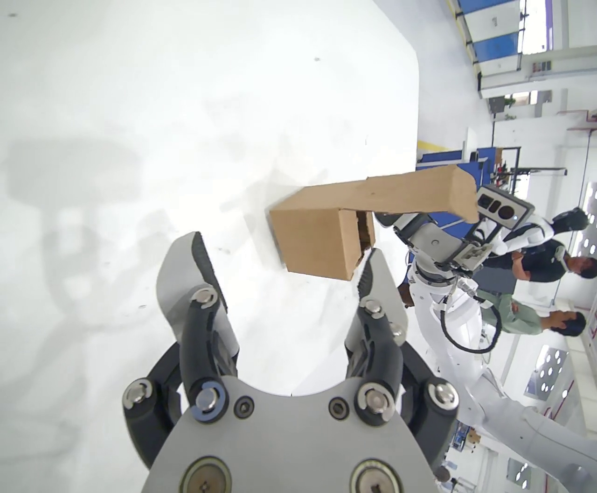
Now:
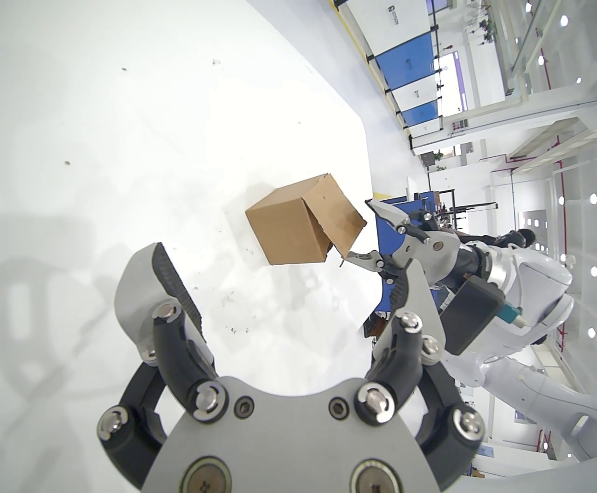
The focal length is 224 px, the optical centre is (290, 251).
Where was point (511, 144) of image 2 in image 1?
[595, 101]
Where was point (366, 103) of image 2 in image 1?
[431, 27]
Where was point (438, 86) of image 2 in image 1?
[522, 15]
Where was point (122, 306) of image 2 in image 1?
moved
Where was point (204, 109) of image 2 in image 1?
[149, 52]
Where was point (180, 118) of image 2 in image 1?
[107, 74]
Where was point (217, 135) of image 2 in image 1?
[173, 92]
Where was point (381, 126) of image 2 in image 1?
[446, 58]
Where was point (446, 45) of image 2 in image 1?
out of view
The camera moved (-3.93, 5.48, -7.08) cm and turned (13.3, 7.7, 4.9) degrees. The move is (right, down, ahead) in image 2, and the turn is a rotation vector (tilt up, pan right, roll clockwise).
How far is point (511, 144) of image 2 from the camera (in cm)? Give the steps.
Same point in image 1: (595, 101)
Lens distortion: too large to triangulate
Depth by eye: about 485.9 cm
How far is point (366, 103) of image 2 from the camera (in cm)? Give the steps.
Same point in image 1: (431, 27)
Lens distortion: too large to triangulate
Depth by eye: about 323.1 cm
